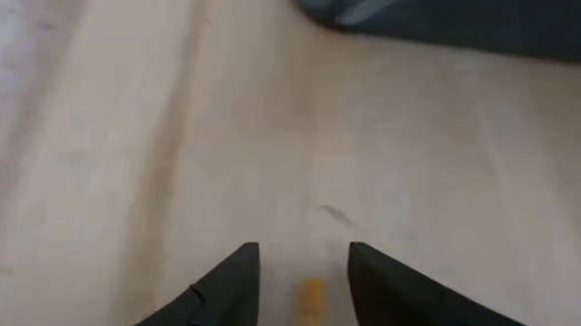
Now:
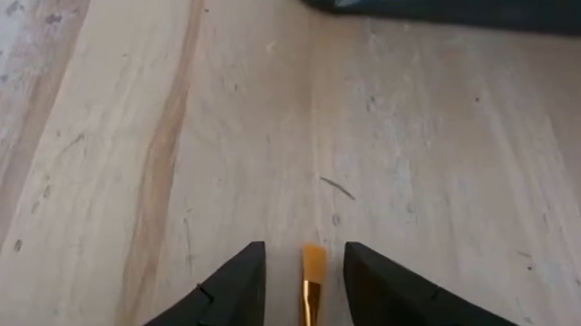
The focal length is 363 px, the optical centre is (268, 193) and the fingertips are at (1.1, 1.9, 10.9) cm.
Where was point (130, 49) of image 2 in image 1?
[126, 60]
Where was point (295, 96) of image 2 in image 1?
[295, 116]
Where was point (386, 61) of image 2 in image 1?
[389, 83]
